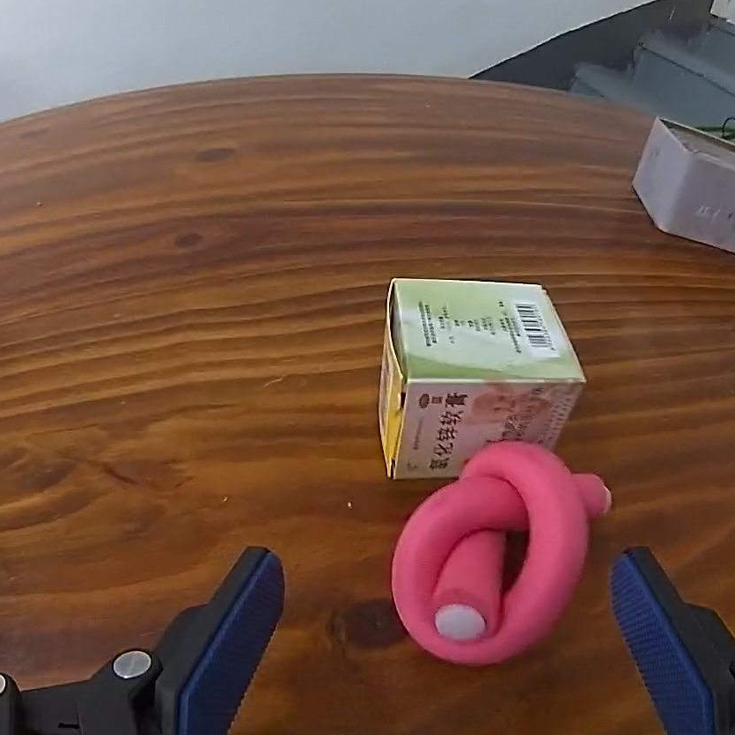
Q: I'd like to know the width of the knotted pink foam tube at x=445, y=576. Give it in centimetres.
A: Width-wise, the knotted pink foam tube at x=445, y=576 comes in at 4.4 centimetres.
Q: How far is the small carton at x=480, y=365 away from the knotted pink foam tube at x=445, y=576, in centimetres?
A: Measured in 3D, the distance from the small carton at x=480, y=365 to the knotted pink foam tube at x=445, y=576 is 5.4 centimetres.
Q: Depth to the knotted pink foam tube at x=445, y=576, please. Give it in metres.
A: In this image, the depth of the knotted pink foam tube at x=445, y=576 is roughly 0.126 metres.
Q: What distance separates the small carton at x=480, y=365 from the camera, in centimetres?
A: The small carton at x=480, y=365 lies at roughly 14.2 centimetres from the camera.
